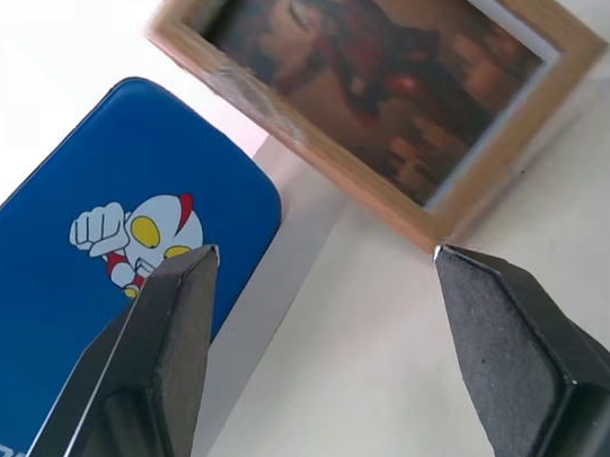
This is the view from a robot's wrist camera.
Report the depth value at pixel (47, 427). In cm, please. The depth is 5.6 cm.
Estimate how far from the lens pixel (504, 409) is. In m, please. Roughly 0.074 m.
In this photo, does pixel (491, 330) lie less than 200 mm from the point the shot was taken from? Yes
